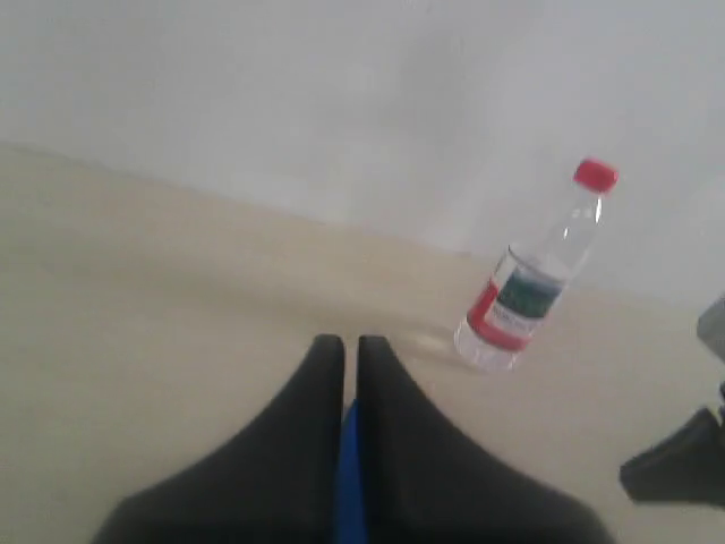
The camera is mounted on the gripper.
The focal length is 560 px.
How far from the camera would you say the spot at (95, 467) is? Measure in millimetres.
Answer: 332 mm
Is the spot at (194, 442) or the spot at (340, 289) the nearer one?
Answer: The spot at (194, 442)
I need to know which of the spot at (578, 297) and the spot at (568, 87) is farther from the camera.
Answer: The spot at (578, 297)
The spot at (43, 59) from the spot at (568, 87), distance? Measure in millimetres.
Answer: 538 mm
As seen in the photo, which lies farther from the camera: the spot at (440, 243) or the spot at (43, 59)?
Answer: The spot at (440, 243)
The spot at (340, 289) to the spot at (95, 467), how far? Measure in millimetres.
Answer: 292 mm
